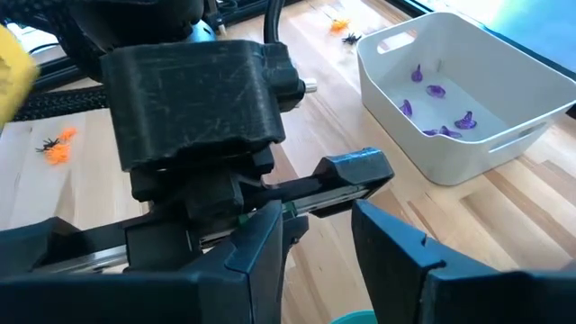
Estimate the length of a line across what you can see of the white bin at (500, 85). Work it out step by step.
Actual size ≈ 20.2 cm
Edges: (406, 22), (521, 153)
Size in the image = √((521 − 406)² + (153 − 22)²) = 174 px
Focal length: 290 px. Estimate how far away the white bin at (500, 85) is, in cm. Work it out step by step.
Distance = focal length × actual size / size in the image = 290 × 20.2 / 174 = 33.7 cm
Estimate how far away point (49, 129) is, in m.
0.471
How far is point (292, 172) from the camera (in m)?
0.352
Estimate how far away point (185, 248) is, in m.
0.117
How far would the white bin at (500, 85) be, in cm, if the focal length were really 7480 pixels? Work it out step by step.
Distance = focal length × actual size / size in the image = 7480 × 20.2 / 174 = 868.4 cm
